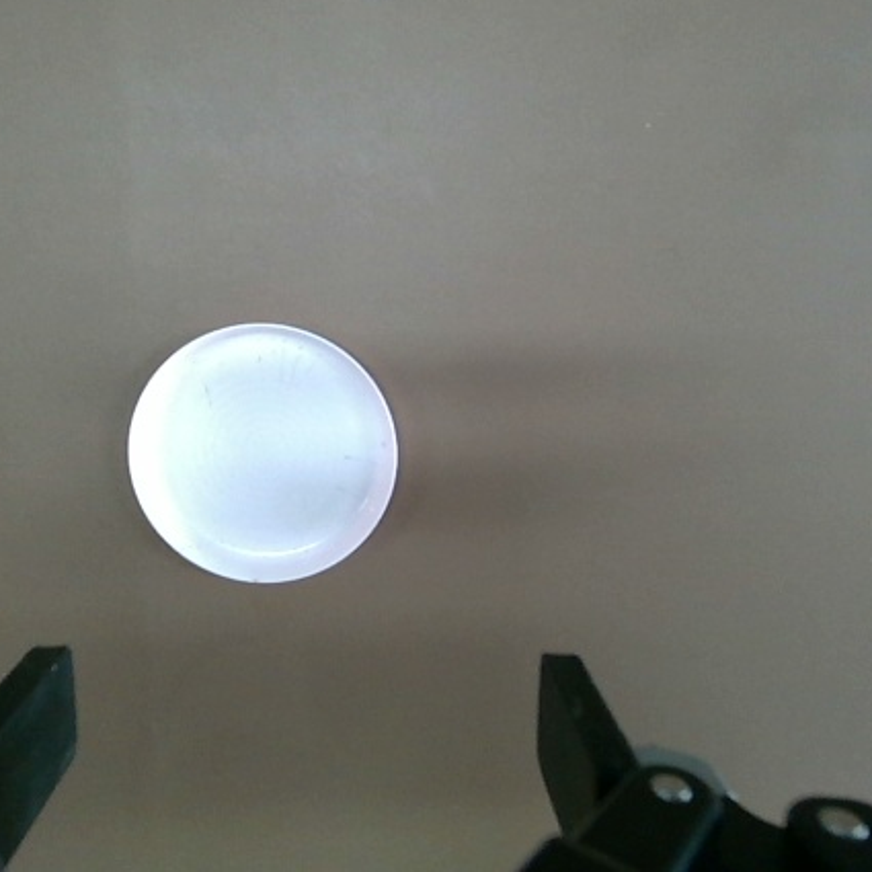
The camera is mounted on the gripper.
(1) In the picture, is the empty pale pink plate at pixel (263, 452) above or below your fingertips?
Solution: Above.
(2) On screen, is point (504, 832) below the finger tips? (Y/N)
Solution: Y.
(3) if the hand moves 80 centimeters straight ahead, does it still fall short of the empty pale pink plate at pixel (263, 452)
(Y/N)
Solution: N.
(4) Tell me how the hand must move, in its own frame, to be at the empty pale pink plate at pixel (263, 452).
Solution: Left by 5.8 centimeters, then down by 3.5 centimeters, then forward by 39.7 centimeters.
